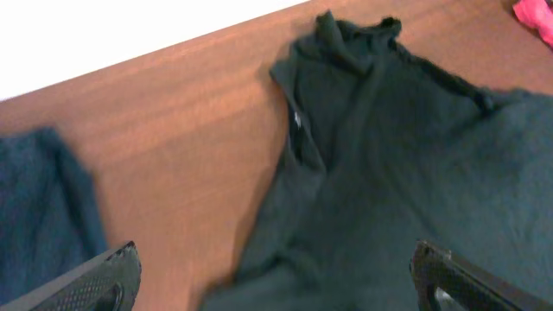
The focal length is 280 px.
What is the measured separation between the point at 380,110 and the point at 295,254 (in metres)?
0.228

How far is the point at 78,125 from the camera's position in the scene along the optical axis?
1.184 feet

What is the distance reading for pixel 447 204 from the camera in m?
0.350

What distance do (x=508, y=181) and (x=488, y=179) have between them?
0.027 metres

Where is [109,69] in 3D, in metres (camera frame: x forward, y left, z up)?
(0.395, 0.238, 0.122)

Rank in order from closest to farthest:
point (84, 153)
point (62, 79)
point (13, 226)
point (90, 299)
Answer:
1. point (90, 299)
2. point (13, 226)
3. point (84, 153)
4. point (62, 79)

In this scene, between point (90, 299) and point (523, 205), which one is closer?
point (90, 299)

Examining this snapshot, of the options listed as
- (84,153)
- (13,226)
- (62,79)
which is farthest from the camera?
(62,79)

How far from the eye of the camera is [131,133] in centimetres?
36.2

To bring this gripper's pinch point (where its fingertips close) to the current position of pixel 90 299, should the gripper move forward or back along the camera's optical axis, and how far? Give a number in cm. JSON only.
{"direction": "back", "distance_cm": 2.4}

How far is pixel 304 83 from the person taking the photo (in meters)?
0.396

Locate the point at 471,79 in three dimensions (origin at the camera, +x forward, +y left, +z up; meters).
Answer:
(0.430, -0.300, 0.117)

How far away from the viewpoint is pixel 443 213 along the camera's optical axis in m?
0.345

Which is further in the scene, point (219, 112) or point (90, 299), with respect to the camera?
point (219, 112)

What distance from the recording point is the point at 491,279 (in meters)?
0.065

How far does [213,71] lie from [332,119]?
18.3 cm

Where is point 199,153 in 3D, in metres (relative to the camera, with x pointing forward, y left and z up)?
(0.357, 0.099, 0.003)

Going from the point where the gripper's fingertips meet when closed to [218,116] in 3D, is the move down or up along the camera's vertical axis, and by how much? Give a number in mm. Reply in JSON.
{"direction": "up", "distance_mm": 87}

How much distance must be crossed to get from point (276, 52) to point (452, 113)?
10.75 inches

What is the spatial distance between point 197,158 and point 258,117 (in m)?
0.098

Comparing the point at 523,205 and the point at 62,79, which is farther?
the point at 62,79

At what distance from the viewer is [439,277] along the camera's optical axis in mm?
80

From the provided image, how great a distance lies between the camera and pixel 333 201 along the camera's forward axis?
341 millimetres

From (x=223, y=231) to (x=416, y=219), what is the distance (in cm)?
23.1

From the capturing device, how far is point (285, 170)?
0.350 meters

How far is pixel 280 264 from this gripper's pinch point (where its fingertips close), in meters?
0.231

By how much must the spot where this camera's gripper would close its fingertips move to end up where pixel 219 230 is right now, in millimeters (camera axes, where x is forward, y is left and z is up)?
(228, 66, -52)
